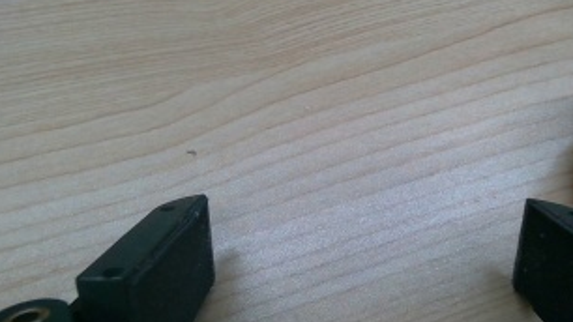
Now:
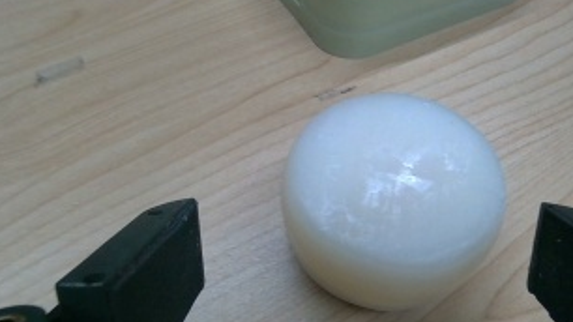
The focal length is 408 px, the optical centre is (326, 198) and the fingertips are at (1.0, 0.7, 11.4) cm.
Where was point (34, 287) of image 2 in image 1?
[269, 190]
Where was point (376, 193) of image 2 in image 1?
out of view
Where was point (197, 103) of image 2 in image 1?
[438, 24]
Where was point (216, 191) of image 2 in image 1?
[471, 123]
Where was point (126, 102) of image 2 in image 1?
[355, 10]
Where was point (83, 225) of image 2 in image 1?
[318, 133]
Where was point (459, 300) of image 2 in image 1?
out of view
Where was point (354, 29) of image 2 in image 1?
out of view
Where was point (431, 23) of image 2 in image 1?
out of view
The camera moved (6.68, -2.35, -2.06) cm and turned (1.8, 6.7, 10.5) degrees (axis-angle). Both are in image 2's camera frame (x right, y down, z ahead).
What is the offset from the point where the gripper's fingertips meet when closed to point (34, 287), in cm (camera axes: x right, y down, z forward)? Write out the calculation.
Match in image 1: (269, 190)
Lens distortion: small
Without the rotation = (269, 190) rotated by (-1.8, -6.7, -10.5) degrees = (220, 218)
Shift in x = 220 - 34 = 186 px
Pixels from centre = 220 - 326 = -106 px
Depth = (focal length · move right - pixels from centre · move ahead) / shift = (408 · 6.68 - (-106) · (-2.06)) / 186 = (2725.44 - 218.36) / 186 = 2507.08 / 186 = 13.5 cm
Right of the camera = (x - centre x) · depth / focal length = (34 - 326) · 13.5 / 408 = -9.7 cm
Down from the camera = (y - centre y) · depth / focal length = (287 - 198) · 13.5 / 408 = 2.9 cm
Offset = (right, down, depth) - fingertips = (-9.7, 2.9, 13.5) - (1.0, 0.7, 11.4) = (-10.7, 2.2, 2.1) cm
Between the fingers? no
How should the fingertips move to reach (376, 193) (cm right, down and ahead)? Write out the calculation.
Match in image 1: out of view, so can't triangulate
Estimated depth ≈ 10.8 cm
Right of the camera = (x - centre x) · depth / focal length = (376 - 326) · 10.8 / 408 = 1.3 cm
Down from the camera = (y - centre y) · depth / focal length = (193 - 198) · 10.8 / 408 = -0.1 cm
Offset = (right, down, depth) - fingertips = (1.3, -0.1, 10.8) - (1.0, 0.7, 11.4) = (0.3, -0.8, -0.6) cm
Between the fingers? maybe
